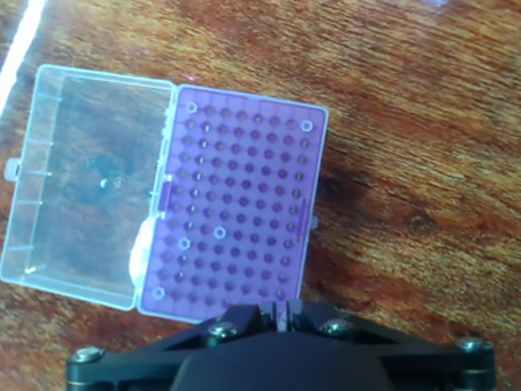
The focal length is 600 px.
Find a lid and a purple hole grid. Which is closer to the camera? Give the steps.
Lid: at (84, 169), depth: about 36.5 cm
Purple hole grid: at (243, 157), depth: about 31.7 cm
Compare the depths: 31.7 < 36.5
Closer: purple hole grid
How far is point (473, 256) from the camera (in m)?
0.35
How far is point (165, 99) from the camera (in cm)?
36.5
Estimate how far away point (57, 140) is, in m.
0.37
